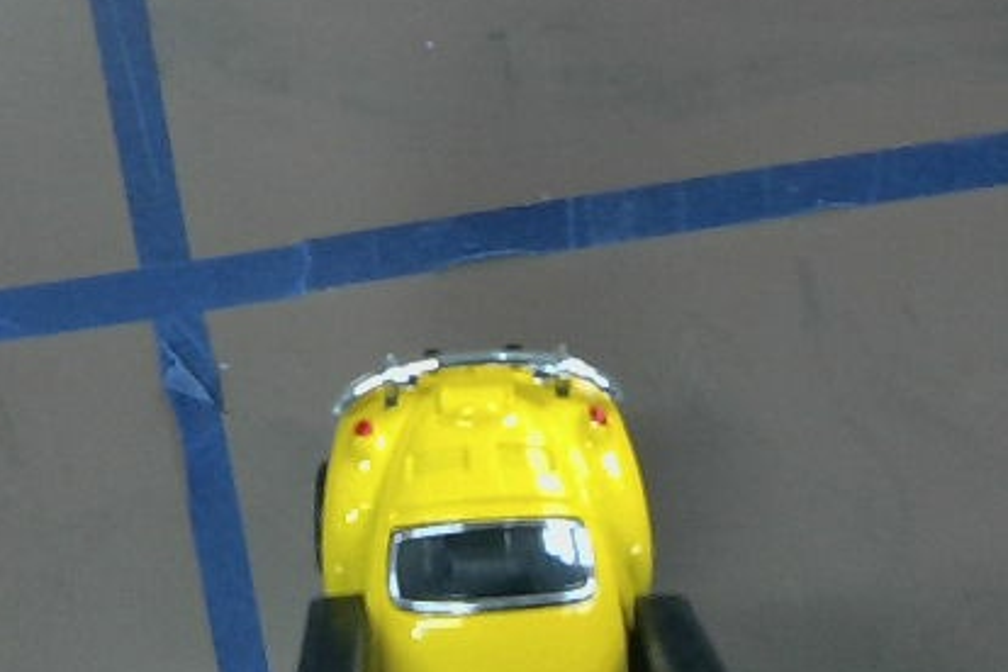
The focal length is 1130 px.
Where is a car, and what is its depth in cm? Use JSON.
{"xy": [483, 505], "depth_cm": 15.0}
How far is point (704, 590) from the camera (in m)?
0.224
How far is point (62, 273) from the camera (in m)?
0.216
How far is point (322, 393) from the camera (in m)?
0.219
